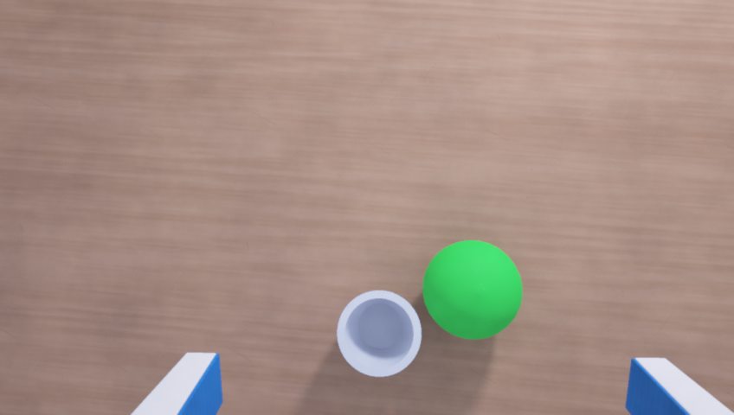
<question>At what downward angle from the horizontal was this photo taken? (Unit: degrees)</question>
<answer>82</answer>
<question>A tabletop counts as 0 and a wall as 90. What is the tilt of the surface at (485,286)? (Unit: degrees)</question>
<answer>8</answer>
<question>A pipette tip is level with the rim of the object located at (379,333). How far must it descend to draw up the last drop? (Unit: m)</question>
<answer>0.043</answer>
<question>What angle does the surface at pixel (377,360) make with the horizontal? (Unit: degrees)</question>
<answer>83</answer>
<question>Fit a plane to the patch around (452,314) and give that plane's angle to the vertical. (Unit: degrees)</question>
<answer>47</answer>
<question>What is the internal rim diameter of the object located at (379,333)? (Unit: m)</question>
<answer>0.045</answer>
